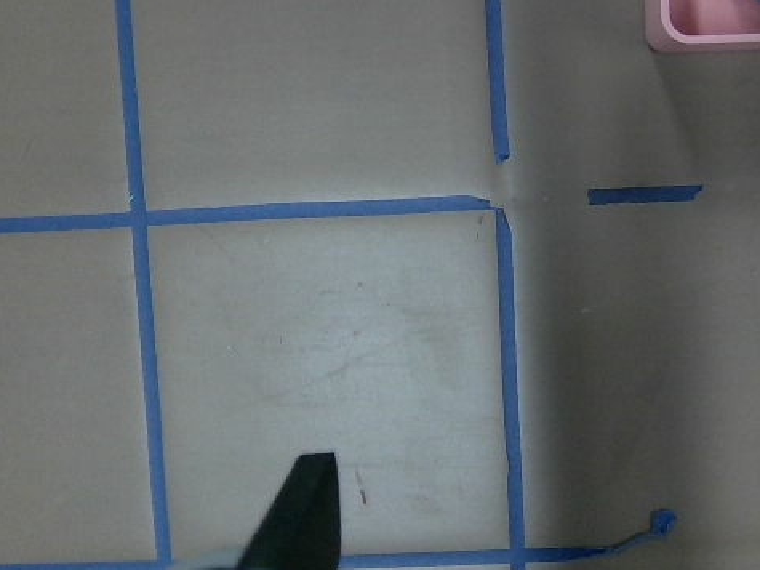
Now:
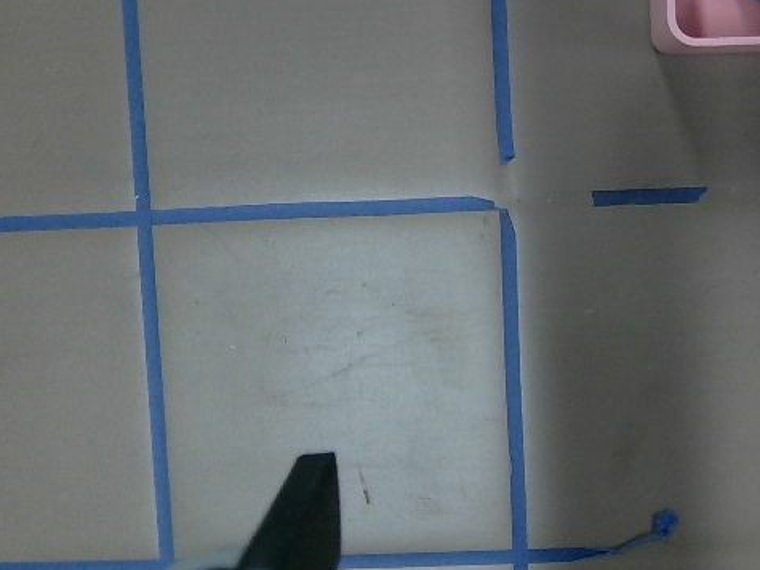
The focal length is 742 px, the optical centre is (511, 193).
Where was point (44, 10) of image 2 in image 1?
[37, 11]
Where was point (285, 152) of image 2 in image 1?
[280, 152]
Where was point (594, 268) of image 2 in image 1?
[590, 266]
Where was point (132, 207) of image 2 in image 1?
[126, 208]
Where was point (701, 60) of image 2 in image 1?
[696, 57]
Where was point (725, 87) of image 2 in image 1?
[721, 84]
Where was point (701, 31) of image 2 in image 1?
[696, 28]
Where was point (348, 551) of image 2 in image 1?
[346, 552]
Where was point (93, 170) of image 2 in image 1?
[88, 171]
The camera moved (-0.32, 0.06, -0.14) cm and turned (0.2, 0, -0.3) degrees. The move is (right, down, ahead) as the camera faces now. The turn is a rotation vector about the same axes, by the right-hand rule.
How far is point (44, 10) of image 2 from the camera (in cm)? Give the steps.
Same point in image 1: (37, 11)
Lens distortion: small
Corrected for the turn = (37, 11) rotated by (-0.2, 0, 0.3) degrees = (38, 11)
Shift in x = 38 - 44 = -6 px, too small to triangulate
Depth ≈ 48.0 cm
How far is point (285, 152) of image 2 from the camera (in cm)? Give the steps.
Same point in image 1: (280, 152)
Lens distortion: small
Corrected for the turn = (280, 152) rotated by (-0.2, 0, 0.3) degrees = (280, 153)
Shift in x = 280 - 285 = -5 px, too small to triangulate
Depth ≈ 48.3 cm
